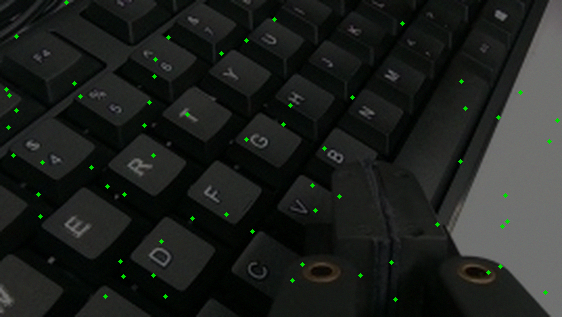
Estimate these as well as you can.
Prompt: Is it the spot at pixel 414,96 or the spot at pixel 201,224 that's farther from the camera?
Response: The spot at pixel 414,96

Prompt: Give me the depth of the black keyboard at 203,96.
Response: 12.6 cm

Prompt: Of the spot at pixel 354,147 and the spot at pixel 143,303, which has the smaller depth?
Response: The spot at pixel 143,303

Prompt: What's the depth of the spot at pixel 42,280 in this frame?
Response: 9.6 cm

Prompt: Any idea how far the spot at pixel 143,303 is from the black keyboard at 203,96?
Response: 5.6 cm

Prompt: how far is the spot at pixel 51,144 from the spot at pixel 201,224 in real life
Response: 3.9 cm

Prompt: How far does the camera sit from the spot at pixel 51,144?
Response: 11.2 cm

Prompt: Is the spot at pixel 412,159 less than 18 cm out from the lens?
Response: Yep

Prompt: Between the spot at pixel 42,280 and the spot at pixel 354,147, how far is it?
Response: 7.9 cm

